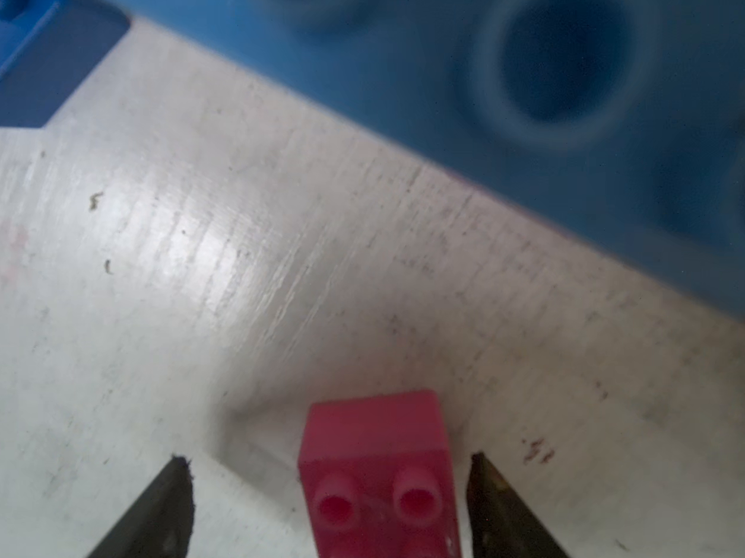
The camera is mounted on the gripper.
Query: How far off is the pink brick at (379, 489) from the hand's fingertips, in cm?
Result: 1.8 centimetres.
